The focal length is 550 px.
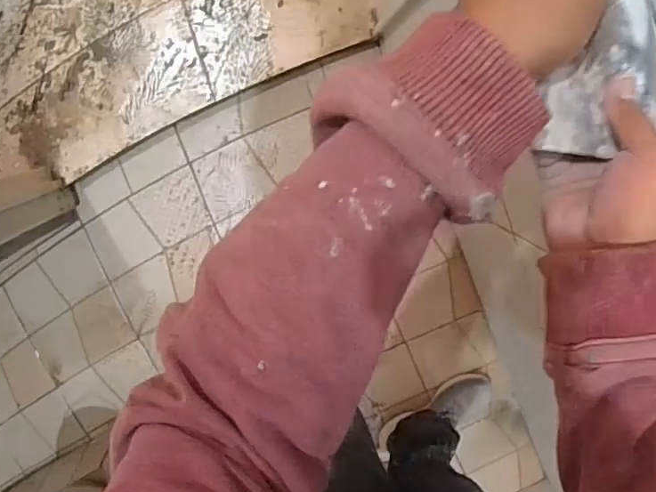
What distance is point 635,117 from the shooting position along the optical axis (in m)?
0.230

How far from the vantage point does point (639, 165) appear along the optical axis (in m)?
0.217

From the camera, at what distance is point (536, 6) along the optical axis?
198mm

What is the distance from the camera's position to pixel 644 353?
211 mm

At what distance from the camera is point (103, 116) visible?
0.919m

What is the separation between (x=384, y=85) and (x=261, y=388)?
0.124 m

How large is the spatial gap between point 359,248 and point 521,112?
0.082 m

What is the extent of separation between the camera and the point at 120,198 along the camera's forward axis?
3.330 feet

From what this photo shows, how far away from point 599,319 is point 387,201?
111mm

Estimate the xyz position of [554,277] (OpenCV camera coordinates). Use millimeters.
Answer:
(106, 13, 241)

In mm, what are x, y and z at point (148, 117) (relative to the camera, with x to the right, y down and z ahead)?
(-333, -233, 927)

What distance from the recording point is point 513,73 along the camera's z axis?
19.6 cm

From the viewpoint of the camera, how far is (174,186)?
1017 mm

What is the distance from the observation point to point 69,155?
36.51 inches

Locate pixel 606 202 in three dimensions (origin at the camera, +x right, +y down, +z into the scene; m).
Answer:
(0.124, -0.023, 0.225)
